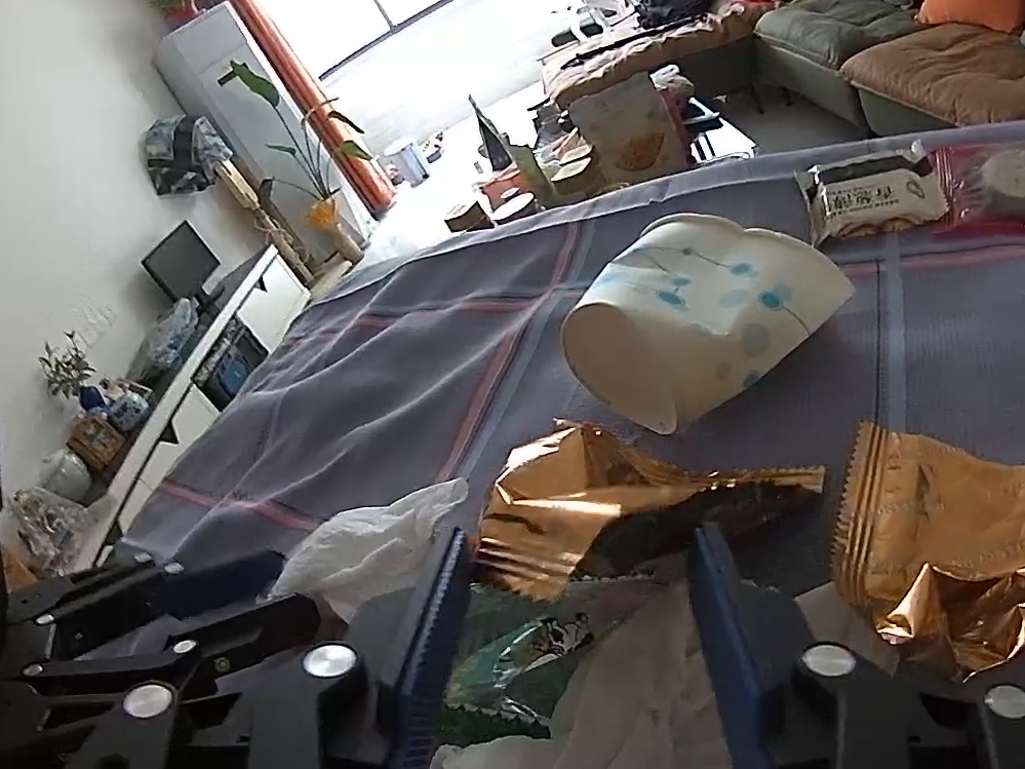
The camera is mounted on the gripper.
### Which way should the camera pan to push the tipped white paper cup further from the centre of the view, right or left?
left

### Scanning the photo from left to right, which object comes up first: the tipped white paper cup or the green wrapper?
the green wrapper

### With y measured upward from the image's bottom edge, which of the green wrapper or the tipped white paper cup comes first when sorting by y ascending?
the green wrapper

